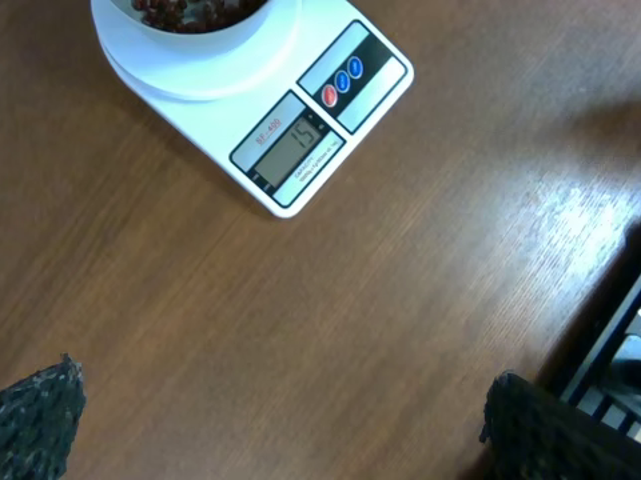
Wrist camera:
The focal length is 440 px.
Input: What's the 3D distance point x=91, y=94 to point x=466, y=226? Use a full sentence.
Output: Taking depth into account, point x=91, y=94 and point x=466, y=226 are 30.1 centimeters apart.
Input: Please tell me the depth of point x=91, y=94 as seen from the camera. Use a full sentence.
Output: Point x=91, y=94 appears at a camera distance of 31.4 centimeters.
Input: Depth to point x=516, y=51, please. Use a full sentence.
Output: From the viewpoint of this photo, point x=516, y=51 is 35.6 centimeters away.
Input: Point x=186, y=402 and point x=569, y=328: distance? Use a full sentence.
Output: The distance from point x=186, y=402 to point x=569, y=328 is 29.1 centimeters.
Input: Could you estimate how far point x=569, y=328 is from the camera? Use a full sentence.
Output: From the lens, point x=569, y=328 is about 34.1 centimeters away.
